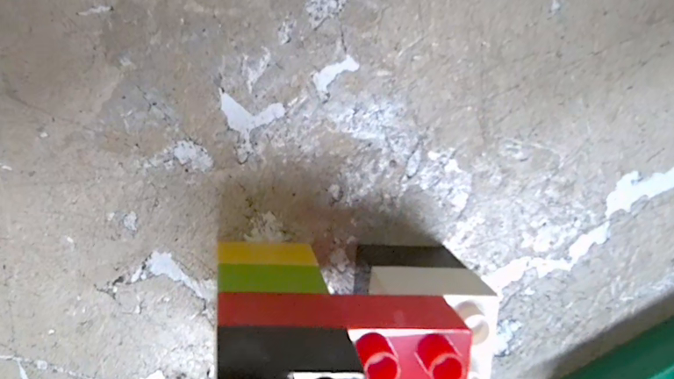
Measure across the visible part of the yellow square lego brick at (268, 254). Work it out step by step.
True span ≈ 3.1 cm
Edges: (218, 252), (314, 256)
Span in pixels = √((314 − 218)² + (256 − 252)²) = 96 px
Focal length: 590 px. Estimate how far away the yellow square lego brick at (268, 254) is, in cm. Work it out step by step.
Distance = focal length × true span ÷ span in pixels = 590 × 3.1 ÷ 96 = 19.1 cm
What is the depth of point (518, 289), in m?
0.208
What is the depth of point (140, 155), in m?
0.191
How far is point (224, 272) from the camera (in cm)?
17.2
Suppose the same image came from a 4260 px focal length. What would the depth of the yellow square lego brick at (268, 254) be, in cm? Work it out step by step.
Distance = focal length × true span ÷ span in pixels = 4260 × 3.1 ÷ 96 = 137.6 cm
